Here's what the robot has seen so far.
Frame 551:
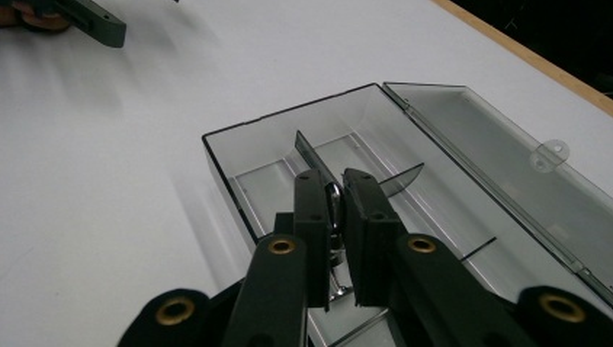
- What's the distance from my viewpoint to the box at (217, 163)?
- About 16.0 centimeters
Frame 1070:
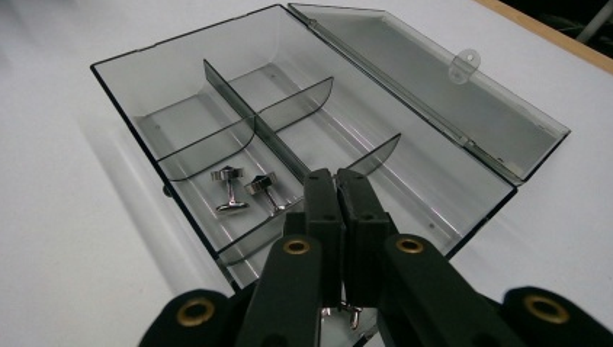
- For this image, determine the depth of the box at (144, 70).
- About 18.0 centimeters
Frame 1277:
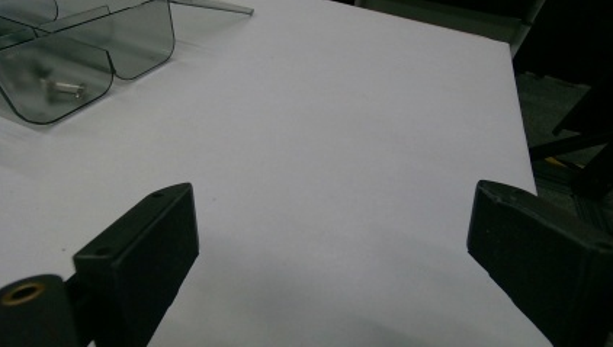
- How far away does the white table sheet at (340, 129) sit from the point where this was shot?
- About 20.8 centimeters
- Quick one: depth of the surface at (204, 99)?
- About 21.5 centimeters
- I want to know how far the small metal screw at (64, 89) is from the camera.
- About 17.8 centimeters
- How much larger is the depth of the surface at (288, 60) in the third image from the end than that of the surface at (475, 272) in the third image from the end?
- About 11.3 centimeters
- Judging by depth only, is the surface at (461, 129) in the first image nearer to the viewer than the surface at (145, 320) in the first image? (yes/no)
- No
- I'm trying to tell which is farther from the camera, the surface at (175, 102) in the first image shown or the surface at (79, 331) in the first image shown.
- The surface at (175, 102) in the first image shown
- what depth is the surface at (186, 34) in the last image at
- About 28.8 centimeters
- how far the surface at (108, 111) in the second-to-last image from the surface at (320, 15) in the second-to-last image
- About 19.2 centimeters
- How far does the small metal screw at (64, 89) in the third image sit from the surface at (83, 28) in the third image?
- About 3.6 centimeters
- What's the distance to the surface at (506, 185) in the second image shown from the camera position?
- About 14.5 centimeters
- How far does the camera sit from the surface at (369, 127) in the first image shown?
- About 24.4 centimeters
